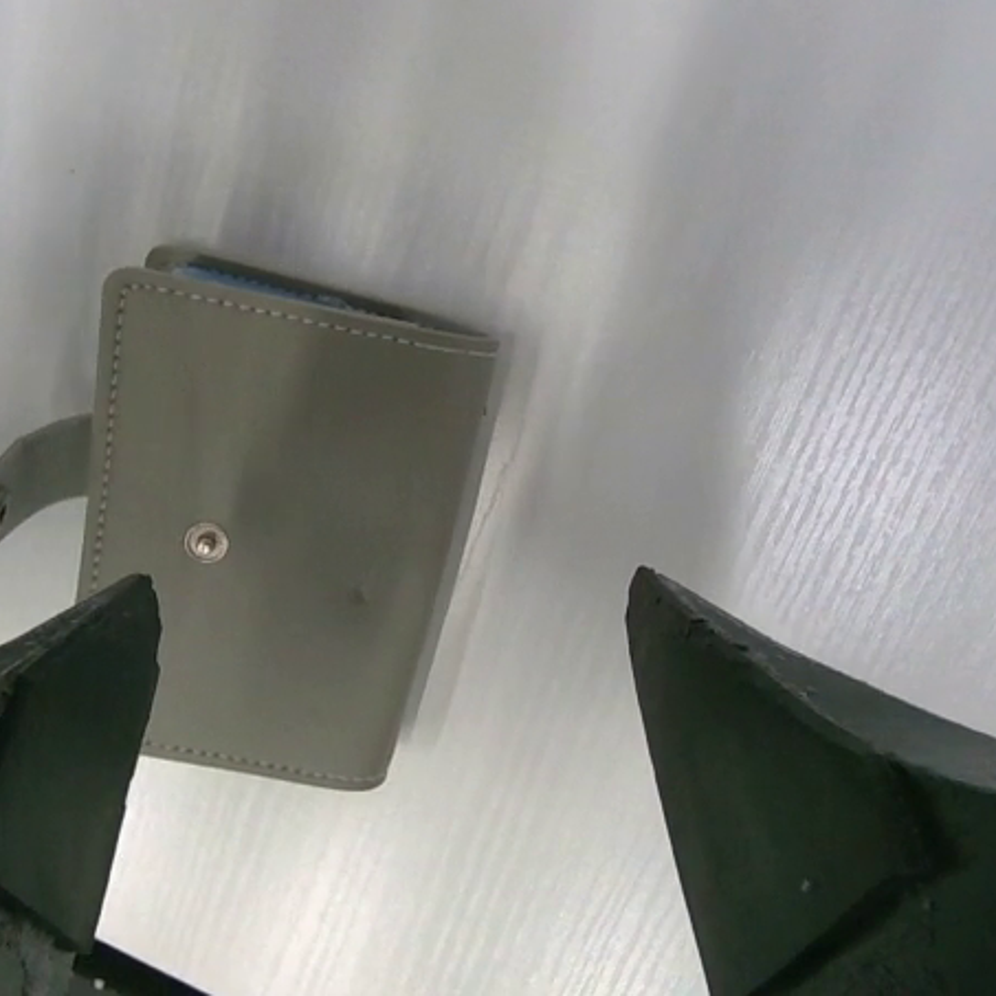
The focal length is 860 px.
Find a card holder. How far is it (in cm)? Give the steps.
Location: (286, 524)
Opposite edges: (154, 758), (285, 276)
Size in pixels = √((285 − 154)² + (758 − 276)²) = 499 px
Real size ≈ 11.1 cm
Depth = focal length × real size / size in pixels = 860 × 11.1 / 499 = 19.1 cm
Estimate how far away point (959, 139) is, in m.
0.150
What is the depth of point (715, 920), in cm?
10.8
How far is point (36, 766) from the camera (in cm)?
9.7
